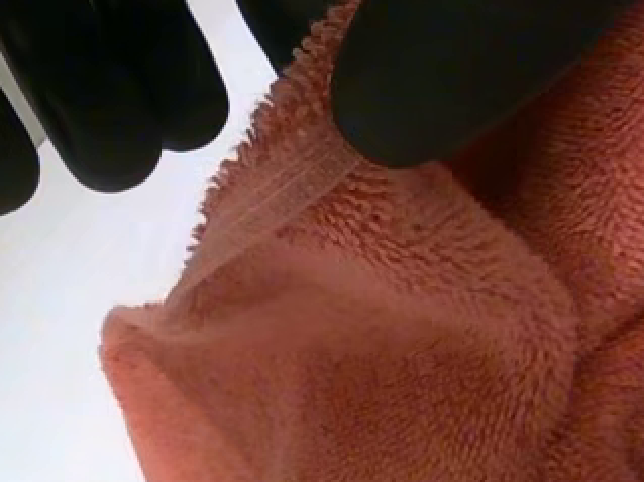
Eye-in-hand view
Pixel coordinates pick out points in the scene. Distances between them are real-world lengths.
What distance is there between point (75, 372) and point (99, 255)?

8.6 cm

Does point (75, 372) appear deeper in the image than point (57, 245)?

no

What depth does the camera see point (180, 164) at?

44.3 cm

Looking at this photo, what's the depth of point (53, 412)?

36.0 cm

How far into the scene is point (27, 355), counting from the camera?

41.3 cm

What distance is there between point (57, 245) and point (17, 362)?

9.6 cm

